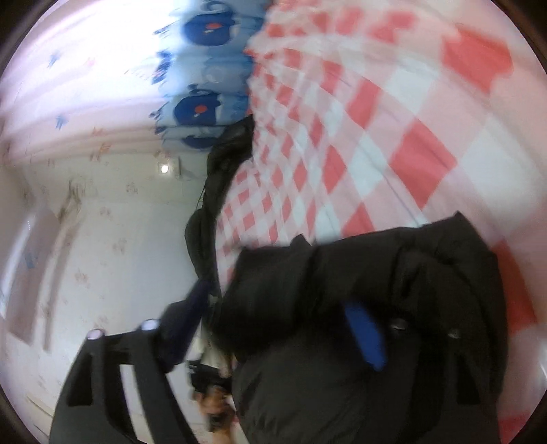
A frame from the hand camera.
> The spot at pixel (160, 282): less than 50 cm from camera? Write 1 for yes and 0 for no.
0
